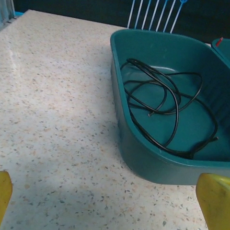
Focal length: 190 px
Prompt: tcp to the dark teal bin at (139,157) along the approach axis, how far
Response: 63 mm

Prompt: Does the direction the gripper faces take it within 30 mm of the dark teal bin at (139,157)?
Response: no

